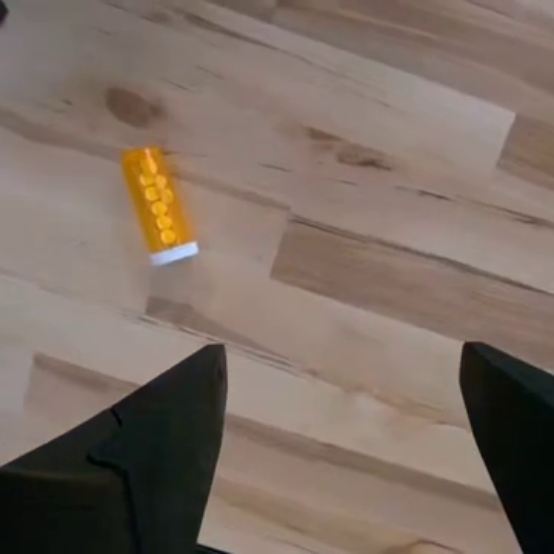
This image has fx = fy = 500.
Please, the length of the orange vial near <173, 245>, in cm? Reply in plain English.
It comes to about 6 centimetres.

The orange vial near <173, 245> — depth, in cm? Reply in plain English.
The depth is 27 centimetres.

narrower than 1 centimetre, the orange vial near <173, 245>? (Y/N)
N.

